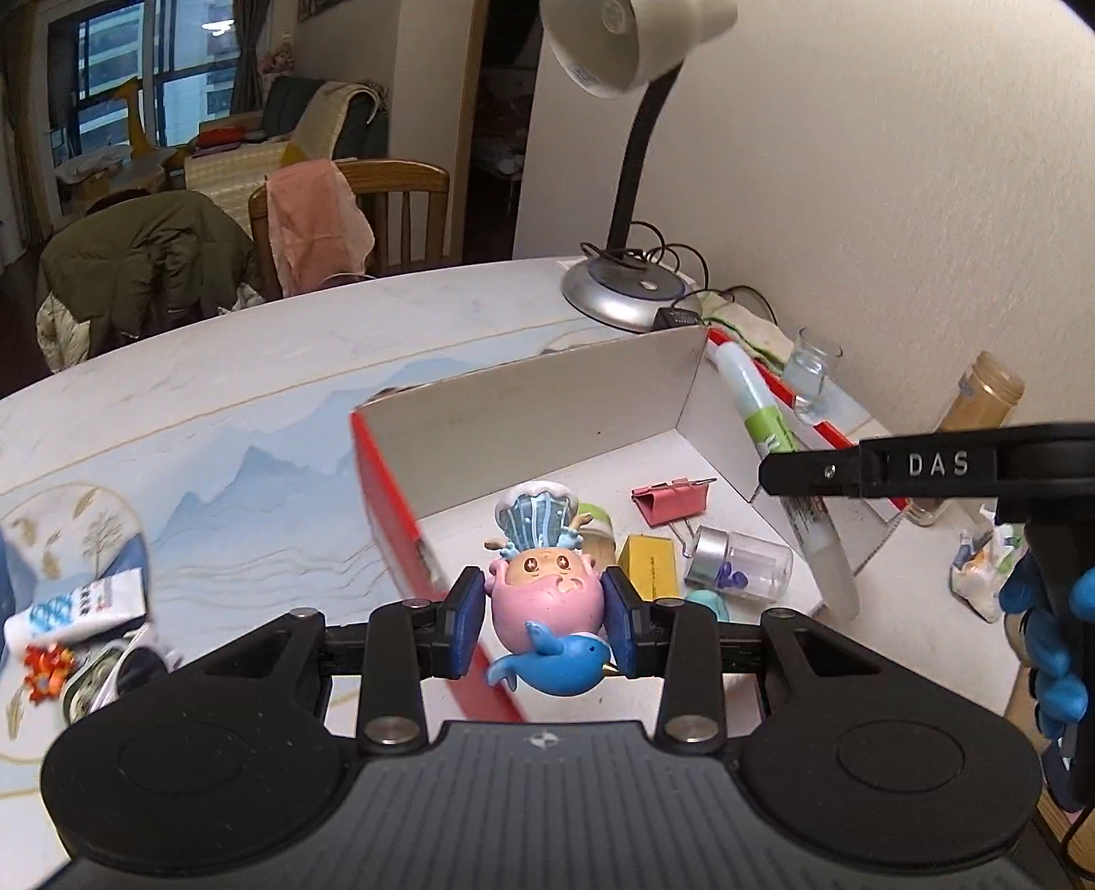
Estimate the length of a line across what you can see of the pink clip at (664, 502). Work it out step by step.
Real size ~ 5.4 cm
Opposite edges: (638, 509), (706, 493)
Size in the image = sqrt((706 - 638)**2 + (509 - 493)**2) = 70 px
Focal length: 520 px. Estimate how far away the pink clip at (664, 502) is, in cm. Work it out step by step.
Distance = focal length * real size / size in the image = 520 * 5.4 / 70 = 40.1 cm
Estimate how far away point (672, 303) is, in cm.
58.0
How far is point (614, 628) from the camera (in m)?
0.124
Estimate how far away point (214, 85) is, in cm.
278.8
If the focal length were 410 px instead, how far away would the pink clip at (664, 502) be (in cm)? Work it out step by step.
Distance = focal length * real size / size in the image = 410 * 5.4 / 70 = 31.6 cm
